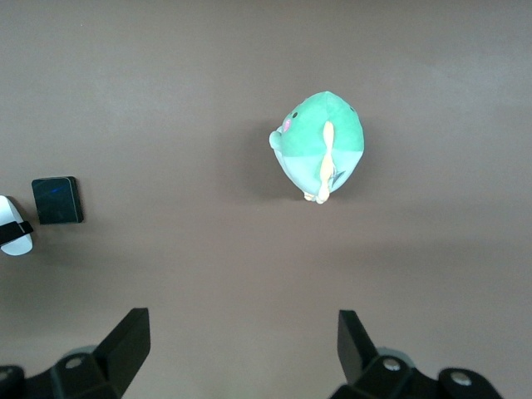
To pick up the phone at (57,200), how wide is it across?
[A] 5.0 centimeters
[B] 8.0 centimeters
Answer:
[B] 8.0 centimeters
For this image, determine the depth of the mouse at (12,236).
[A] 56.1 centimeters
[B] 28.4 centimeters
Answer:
[A] 56.1 centimeters
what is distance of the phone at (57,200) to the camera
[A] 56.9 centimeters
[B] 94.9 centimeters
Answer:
[A] 56.9 centimeters
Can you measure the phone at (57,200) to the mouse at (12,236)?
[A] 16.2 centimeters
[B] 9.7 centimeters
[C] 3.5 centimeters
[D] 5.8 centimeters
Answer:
[B] 9.7 centimeters
